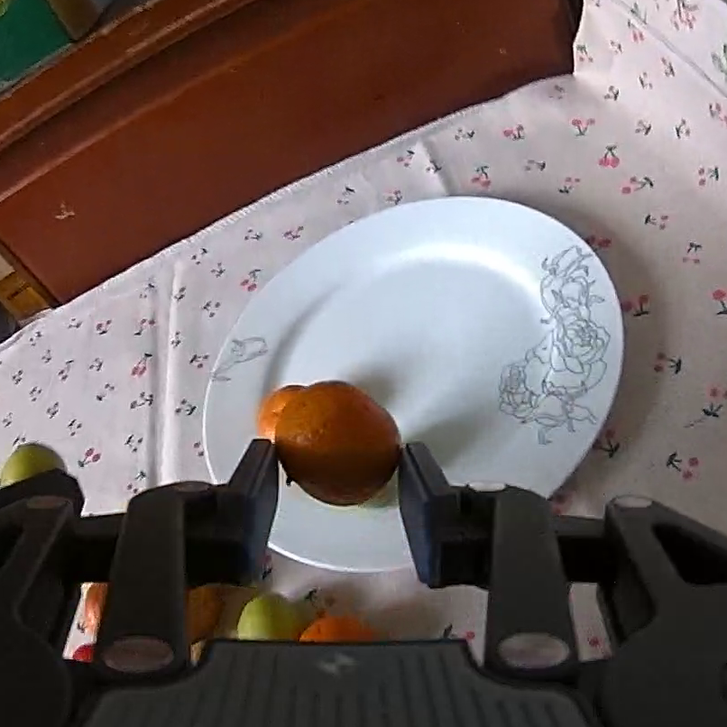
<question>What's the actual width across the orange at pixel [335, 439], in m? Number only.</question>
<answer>0.027</answer>
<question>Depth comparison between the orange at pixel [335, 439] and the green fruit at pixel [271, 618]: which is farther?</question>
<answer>green fruit</answer>
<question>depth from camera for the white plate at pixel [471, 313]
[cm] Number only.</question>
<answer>31.6</answer>
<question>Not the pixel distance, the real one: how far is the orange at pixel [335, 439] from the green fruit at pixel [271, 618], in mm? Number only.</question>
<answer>137</answer>
